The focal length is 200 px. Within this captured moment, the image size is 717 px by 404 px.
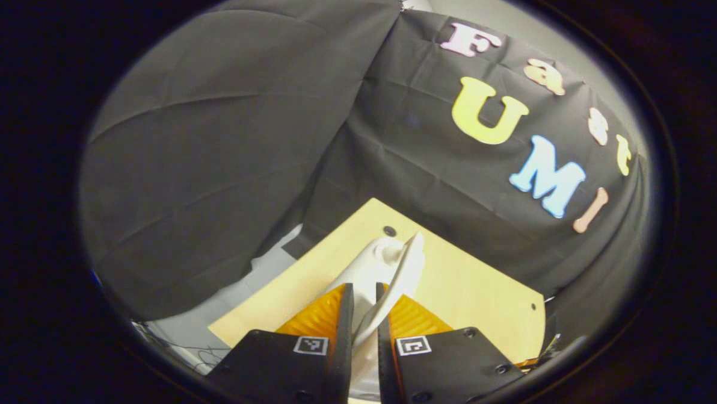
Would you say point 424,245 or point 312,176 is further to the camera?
point 312,176

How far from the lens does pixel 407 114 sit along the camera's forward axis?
0.90 meters

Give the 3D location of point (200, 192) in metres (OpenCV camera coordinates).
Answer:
(-0.611, -0.038, 0.558)

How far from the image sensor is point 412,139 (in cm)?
92.7

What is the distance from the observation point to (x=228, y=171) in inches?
25.27

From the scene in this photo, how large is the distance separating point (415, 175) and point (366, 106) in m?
0.54

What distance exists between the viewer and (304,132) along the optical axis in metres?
0.91

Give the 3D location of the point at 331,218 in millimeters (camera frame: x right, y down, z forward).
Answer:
(-203, 145, 1441)

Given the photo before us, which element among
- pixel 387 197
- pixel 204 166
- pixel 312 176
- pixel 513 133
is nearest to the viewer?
pixel 204 166

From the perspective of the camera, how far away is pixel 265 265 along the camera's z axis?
1359 mm

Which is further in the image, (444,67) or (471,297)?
(444,67)

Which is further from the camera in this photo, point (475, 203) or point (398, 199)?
point (398, 199)

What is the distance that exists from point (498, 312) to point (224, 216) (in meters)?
1.26

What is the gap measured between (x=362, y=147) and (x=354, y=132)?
121mm

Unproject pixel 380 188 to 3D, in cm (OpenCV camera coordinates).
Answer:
(12.4, -8.5, 108.0)

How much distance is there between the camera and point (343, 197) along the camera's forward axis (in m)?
1.28

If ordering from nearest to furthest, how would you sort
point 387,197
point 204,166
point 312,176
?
point 204,166
point 387,197
point 312,176

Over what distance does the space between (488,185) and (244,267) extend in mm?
1581

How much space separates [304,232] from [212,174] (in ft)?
4.28

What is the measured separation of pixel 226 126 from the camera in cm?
50.7

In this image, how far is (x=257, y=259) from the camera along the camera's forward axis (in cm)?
136.2

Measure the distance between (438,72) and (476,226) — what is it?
95.4 centimetres

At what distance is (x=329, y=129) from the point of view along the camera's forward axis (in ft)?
3.50
